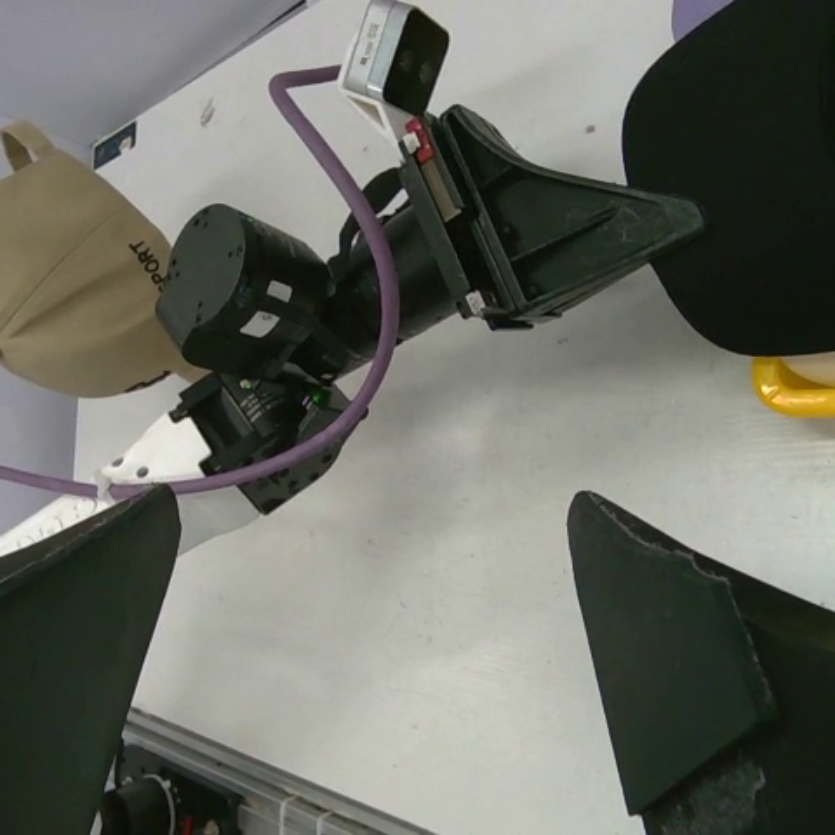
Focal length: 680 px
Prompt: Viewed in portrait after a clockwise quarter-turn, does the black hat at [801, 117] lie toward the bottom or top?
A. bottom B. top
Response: A.

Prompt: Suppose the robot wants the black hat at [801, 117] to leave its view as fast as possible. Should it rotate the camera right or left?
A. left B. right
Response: A.

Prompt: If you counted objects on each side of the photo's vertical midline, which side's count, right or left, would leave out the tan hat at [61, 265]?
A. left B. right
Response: B.

